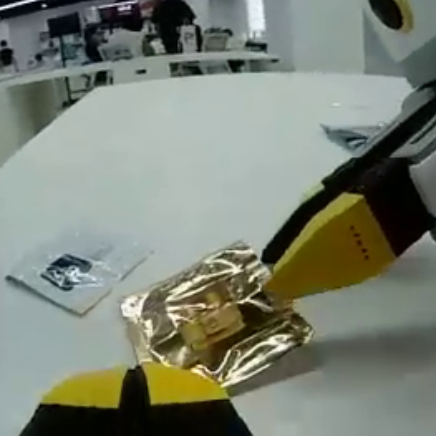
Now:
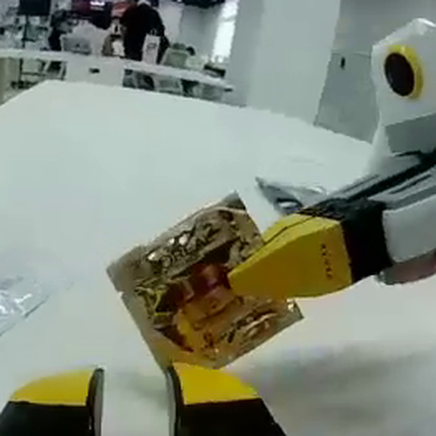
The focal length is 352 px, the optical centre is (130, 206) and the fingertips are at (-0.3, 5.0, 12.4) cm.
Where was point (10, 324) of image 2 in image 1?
[108, 288]
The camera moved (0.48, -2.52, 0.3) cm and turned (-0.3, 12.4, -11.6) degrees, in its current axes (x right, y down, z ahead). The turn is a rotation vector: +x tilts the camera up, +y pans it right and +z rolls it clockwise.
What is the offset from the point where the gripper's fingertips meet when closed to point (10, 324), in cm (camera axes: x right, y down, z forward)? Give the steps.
Match in image 1: (108, 288)
Lens distortion: too large to triangulate
Depth ~ 16.1 cm
Right of the camera ~ -5.9 cm
Down from the camera ~ 5.8 cm
Offset = (right, down, depth) - fingertips = (-5.9, 5.8, 16.1) - (-0.3, 5.0, 12.4) = (-5.6, 0.8, 3.7) cm
Would the fingertips close on that exact spot? no
